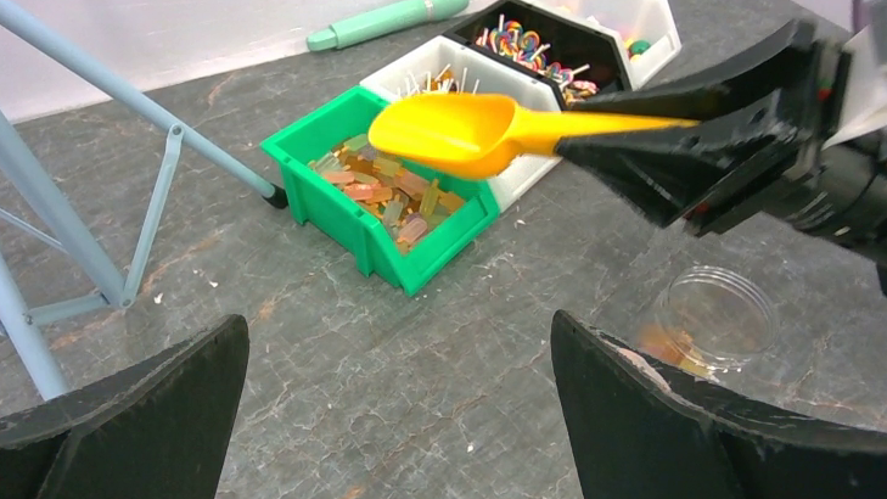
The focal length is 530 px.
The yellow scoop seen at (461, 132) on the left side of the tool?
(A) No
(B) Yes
A
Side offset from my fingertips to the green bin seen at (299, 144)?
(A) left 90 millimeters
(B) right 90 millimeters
A
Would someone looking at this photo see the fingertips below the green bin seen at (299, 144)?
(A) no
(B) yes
B
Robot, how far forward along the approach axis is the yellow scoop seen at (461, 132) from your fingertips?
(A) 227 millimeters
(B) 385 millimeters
A
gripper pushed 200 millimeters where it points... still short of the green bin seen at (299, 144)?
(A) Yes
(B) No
A
